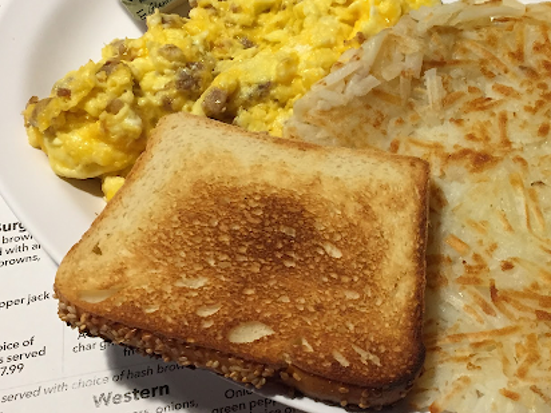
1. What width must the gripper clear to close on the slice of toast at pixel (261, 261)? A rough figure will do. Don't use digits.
ten centimetres
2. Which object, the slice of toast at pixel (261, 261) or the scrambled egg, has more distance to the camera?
the scrambled egg
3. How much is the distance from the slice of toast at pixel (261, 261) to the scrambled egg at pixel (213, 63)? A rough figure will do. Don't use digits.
eight centimetres
